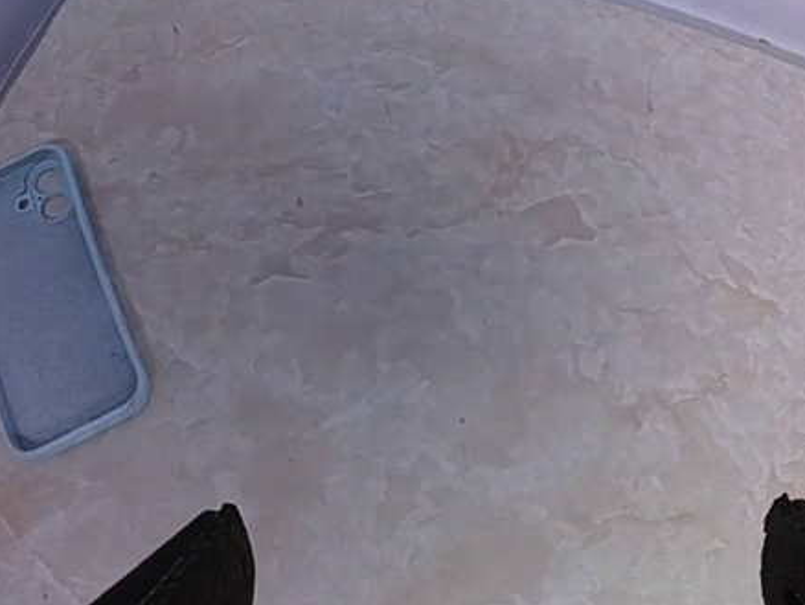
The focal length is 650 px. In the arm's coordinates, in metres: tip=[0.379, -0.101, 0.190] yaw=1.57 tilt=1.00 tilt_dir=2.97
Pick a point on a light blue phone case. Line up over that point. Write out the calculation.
Light blue phone case: pixel (59, 355)
Going straight down, the gripper lands at: (395, 559)
Error right in the image: about -0.160 m
Error up in the image: about 0.073 m
Image right, in the arm's axes = (cos(yaw), sin(yaw)) = (cos(1.57), sin(1.57)) = (0.001, 1.000)
Image up, in the arm's axes = (-sin(yaw), cos(yaw)) = (-1.000, 0.001)
Move = error right * image right + error up * image up = -0.160 * (0.001, 1.000) + 0.073 * (-1.000, 0.001) = (-0.073, -0.160) m
New position = tip + move = (0.379, -0.101) + (-0.073, -0.160) = (0.306, -0.261) m
Distance to move = sqrt((-0.073)^2 + (-0.160)^2) = 0.176 m
Lined up to begin with (within 0.02 m)? 0.176 >= 0.02, so no
